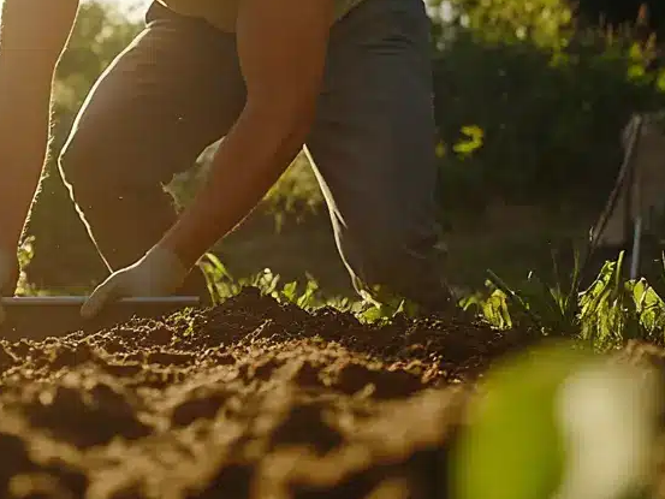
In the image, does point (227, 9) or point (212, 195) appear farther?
point (227, 9)

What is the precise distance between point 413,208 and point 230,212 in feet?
2.54

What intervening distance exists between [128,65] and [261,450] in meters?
2.83

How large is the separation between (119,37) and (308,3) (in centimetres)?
1356

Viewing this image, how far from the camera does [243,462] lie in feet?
3.62

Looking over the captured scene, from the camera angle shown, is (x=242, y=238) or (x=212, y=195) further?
(x=242, y=238)

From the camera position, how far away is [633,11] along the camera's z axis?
18008mm

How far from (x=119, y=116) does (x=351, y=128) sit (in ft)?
2.16

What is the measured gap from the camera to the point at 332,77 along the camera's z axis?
145 inches

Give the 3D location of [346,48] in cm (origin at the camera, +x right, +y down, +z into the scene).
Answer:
(4, -54, 369)

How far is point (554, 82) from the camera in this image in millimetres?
12642

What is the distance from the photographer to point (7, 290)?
125 inches

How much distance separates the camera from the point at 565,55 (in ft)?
43.8

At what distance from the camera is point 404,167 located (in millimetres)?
3595

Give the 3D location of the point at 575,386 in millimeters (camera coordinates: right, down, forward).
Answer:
(63, 36, 377)

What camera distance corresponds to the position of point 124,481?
109 cm

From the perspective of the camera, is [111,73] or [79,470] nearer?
[79,470]

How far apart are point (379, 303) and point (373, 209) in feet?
1.37

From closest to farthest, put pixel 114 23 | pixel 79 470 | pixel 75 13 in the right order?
pixel 79 470
pixel 75 13
pixel 114 23

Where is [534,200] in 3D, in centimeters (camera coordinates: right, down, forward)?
(175, -44, 1242)

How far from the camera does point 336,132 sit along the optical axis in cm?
368

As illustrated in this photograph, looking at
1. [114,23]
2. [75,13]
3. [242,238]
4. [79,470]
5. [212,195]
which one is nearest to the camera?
[79,470]

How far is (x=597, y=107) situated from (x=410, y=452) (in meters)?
11.9
